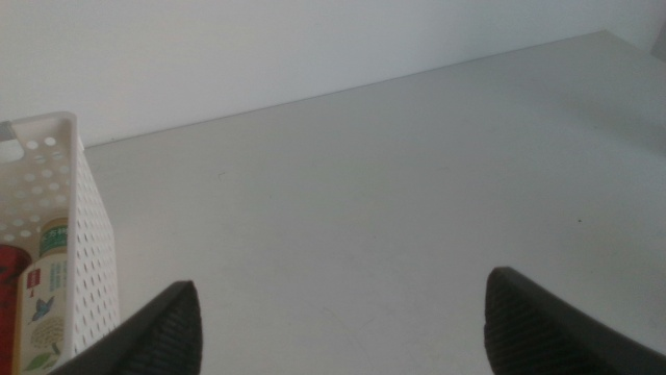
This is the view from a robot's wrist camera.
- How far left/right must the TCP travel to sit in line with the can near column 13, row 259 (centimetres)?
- 30 cm left.
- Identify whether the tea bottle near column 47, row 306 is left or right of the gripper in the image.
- Left.
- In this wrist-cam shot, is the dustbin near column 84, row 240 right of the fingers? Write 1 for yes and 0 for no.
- 0
